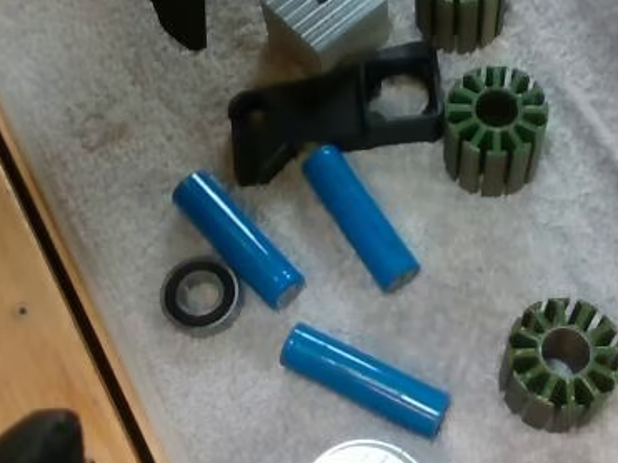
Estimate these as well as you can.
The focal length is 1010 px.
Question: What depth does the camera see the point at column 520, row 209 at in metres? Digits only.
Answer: 0.405

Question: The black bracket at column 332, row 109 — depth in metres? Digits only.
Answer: 0.413

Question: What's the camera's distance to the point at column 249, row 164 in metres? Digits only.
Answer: 0.411

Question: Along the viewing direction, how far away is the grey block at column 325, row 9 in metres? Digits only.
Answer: 0.418

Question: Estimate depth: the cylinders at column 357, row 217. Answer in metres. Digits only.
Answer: 0.395

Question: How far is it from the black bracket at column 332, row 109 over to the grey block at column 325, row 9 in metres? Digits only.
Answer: 0.043

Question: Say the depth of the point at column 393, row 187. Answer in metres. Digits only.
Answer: 0.414

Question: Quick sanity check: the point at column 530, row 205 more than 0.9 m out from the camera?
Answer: no

